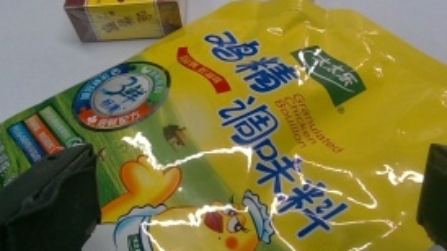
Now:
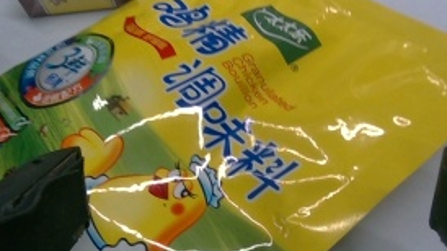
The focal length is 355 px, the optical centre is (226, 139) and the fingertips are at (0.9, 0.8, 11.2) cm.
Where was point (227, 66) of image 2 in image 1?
[279, 104]
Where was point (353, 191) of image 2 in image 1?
[401, 236]
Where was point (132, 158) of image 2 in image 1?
[190, 190]
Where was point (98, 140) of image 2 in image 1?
[156, 169]
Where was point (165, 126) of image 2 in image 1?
[221, 160]
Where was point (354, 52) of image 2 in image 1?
[399, 98]
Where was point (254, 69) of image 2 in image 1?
[305, 109]
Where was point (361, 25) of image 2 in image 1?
[404, 72]
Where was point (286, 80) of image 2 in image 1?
[333, 122]
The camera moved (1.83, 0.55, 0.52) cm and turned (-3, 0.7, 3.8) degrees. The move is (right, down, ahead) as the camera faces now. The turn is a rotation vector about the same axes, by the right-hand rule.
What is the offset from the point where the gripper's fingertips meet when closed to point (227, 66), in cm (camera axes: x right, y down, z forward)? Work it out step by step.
Match in image 1: (279, 104)
Lens distortion: small
Without the rotation = (279, 104) rotated by (3, -0.7, -3.8) degrees = (272, 82)
Shift in x = 272 - 227 = 45 px
Pixels from centre = 272 - 226 = 46 px
Depth = (focal length * move right - pixels from centre * move ahead) / shift = (355 * 1.83 - 46 * 0.52) / 45 = (649.65 - 23.92) / 45 = 625.73 / 45 = 13.9 cm
Right of the camera = (x - centre x) * depth / focal length = (227 - 226) * 13.9 / 355 = 0.0 cm
Down from the camera = (y - centre y) * depth / focal length = (66 - 139) * 13.9 / 355 = -2.9 cm
From the fingertips = (right, down, depth) - fingertips = (0.0, -2.9, 13.9) - (0.9, 0.8, 11.2) = (-0.9, -3.7, 2.7) cm
Between the fingers? no
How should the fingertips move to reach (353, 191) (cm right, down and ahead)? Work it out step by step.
Match in image 1: (401, 236)
Lens distortion: small
Without the rotation = (401, 236) rotated by (3, -0.7, -3.8) degrees = (399, 204)
Shift in x = 399 - 353 = 46 px
Pixels from centre = 399 - 226 = 173 px
Depth = (focal length * move right - pixels from centre * move ahead) / shift = (355 * 1.83 - 173 * 0.52) / 46 = (649.65 - 89.96) / 46 = 559.69 / 46 = 12.2 cm
Right of the camera = (x - centre x) * depth / focal length = (353 - 226) * 12.2 / 355 = 4.4 cm
Down from the camera = (y - centre y) * depth / focal length = (191 - 139) * 12.2 / 355 = 1.8 cm
From the fingertips = (right, down, depth) - fingertips = (4.4, 1.8, 12.2) - (0.9, 0.8, 11.2) = (3.5, 1.0, 1.0) cm
Between the fingers? maybe
